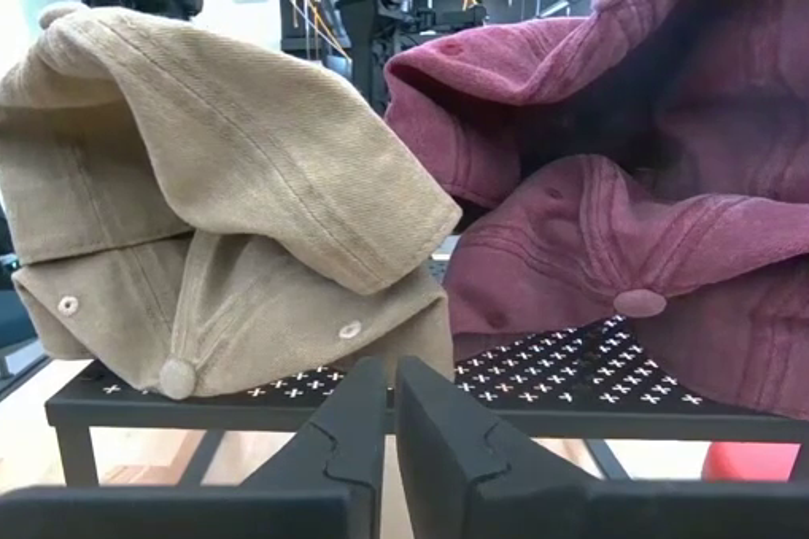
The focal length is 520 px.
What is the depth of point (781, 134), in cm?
21.1
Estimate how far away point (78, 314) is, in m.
0.225
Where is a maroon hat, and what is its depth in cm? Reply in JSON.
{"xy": [641, 126], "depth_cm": 26.2}
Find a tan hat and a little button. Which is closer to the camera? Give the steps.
Tan hat: pixel (231, 217), depth ≈ 18.6 cm
Little button: pixel (641, 302), depth ≈ 22.9 cm
Compare the depths: 18.6 < 22.9
Closer to the camera: tan hat
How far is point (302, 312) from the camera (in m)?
0.211
